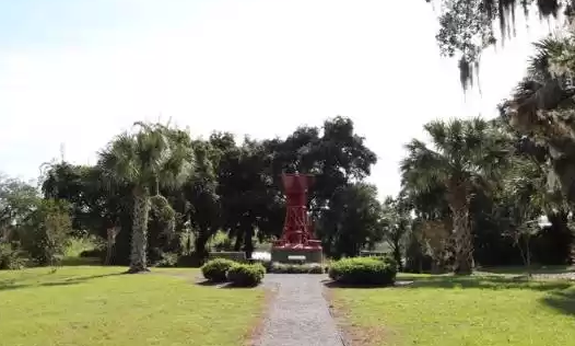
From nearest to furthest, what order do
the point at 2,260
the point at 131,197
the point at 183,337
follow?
the point at 183,337
the point at 2,260
the point at 131,197

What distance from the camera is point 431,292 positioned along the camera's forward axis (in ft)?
54.5

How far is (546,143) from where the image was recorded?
1576cm

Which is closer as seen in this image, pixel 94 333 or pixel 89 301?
pixel 94 333

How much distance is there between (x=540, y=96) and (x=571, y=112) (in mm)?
809

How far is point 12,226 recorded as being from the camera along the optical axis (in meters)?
33.3

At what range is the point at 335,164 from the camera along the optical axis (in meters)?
40.1

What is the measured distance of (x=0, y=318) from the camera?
1361 cm

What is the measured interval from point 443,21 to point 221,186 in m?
30.1

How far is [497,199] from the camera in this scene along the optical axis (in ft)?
87.3

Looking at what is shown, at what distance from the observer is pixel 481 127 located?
75.9 ft

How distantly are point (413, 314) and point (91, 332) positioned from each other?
21.1 ft

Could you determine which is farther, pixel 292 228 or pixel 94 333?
pixel 292 228

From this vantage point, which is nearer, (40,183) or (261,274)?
(261,274)

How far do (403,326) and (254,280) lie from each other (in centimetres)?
842

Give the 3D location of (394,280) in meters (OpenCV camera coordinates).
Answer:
(3.50, 3.53, 20.09)

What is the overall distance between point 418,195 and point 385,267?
11426mm

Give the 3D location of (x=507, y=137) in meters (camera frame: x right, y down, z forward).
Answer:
(8.09, -1.30, 22.46)

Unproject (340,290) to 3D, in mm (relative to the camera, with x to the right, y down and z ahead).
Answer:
(1559, 3443, 18003)

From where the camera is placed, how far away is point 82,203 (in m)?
36.7

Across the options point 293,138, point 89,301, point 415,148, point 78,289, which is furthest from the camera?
point 293,138

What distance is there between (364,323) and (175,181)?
52.9 ft

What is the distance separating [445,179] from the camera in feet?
77.1
